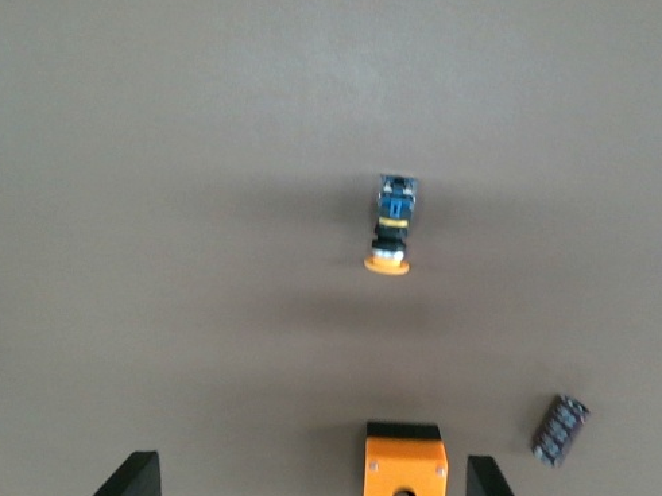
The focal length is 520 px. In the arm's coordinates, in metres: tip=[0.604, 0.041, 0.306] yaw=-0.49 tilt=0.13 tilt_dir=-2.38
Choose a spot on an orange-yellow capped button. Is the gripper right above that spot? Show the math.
Orange-yellow capped button: at (393, 227)
Spot straight below the gripper: (351, 262)
Error right in the picture ≈ 0.036 m
Error up in the picture ≈ 0.037 m
Picture right, in the arm's axes = (cos(yaw), sin(yaw)) = (cos(-0.49), sin(-0.49)) = (0.882, -0.471)
Picture up, in the arm's axes = (-sin(yaw), cos(yaw)) = (0.471, 0.882)
Move = error right × picture right + error up × picture up = 0.036 × (0.882, -0.471) + 0.037 × (0.471, 0.882) = (0.049, 0.016) m
New position = tip + move = (0.604, 0.041) + (0.049, 0.016) = (0.653, 0.057) m
Distance to move = √(0.049² + 0.016²) = 0.052 m
Lined up (within 0.02 m)? 0.052 ≥ 0.02, so no
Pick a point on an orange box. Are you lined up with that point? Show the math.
Orange box: at (406, 479)
Spot straight below the gripper: (351, 262)
Error right in the picture ≈ 0.049 m
Error up in the picture ≈ -0.186 m
Picture right, in the arm's axes = (cos(yaw), sin(yaw)) = (cos(-0.49), sin(-0.49)) = (0.882, -0.471)
Picture up, in the arm's axes = (-sin(yaw), cos(yaw)) = (0.471, 0.882)
Move = error right × picture right + error up × picture up = 0.049 × (0.882, -0.471) + (-0.186) × (0.471, 0.882) = (-0.044, -0.187) m
New position = tip + move = (0.604, 0.041) + (-0.044, -0.187) = (0.560, -0.146) m
Distance to move = √((-0.044)² + (-0.187)²) = 0.192 m
Lined up (within 0.02 m)? 0.192 ≥ 0.02, so no
